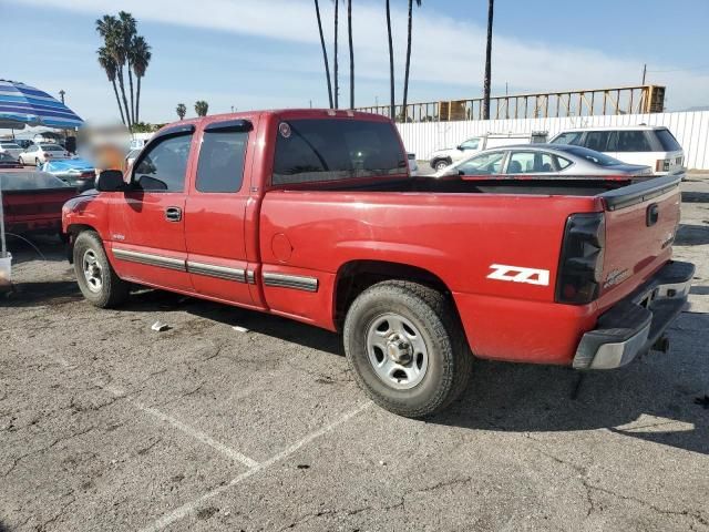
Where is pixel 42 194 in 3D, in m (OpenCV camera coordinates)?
(-5.00, -1.15, 8.87)

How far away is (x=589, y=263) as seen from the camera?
2588 millimetres

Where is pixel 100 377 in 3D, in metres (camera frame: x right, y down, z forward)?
(-1.88, 0.82, 4.09)

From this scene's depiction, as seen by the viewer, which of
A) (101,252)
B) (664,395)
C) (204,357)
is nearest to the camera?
(664,395)

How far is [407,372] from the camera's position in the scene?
132 inches

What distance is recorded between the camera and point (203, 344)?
474 cm

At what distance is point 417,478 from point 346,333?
106cm

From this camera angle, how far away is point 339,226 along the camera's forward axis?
3.42m

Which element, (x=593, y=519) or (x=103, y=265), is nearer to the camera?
(x=593, y=519)

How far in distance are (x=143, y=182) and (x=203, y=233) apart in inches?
42.9

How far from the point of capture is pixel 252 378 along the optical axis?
401cm

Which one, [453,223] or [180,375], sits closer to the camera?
[453,223]

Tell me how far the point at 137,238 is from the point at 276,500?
317cm

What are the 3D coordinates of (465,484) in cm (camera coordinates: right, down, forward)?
(55, 108, 272)

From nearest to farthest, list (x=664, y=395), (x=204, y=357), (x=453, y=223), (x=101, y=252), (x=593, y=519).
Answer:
(x=593, y=519) → (x=453, y=223) → (x=664, y=395) → (x=204, y=357) → (x=101, y=252)

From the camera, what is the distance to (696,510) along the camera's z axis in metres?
2.47

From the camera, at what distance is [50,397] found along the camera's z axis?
3777 mm

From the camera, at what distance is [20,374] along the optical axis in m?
4.18

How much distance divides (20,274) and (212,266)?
4.92 meters

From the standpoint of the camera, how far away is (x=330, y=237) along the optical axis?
3.47 m

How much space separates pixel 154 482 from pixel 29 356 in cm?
244

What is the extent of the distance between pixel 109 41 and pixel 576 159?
197ft

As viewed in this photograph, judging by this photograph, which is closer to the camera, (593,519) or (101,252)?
(593,519)
